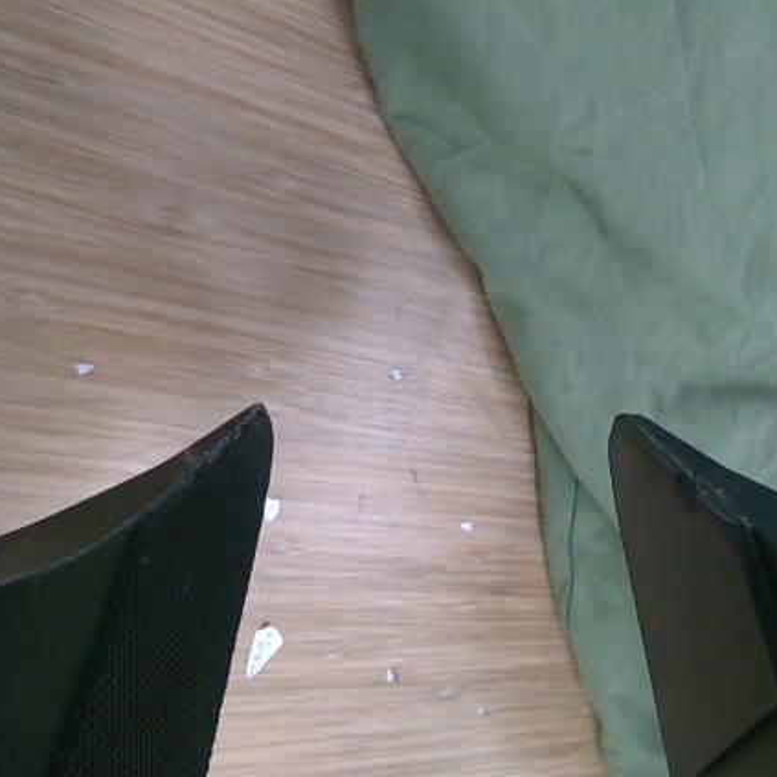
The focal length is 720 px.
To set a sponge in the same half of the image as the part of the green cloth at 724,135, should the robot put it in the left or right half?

Right

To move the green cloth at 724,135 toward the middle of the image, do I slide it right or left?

Left

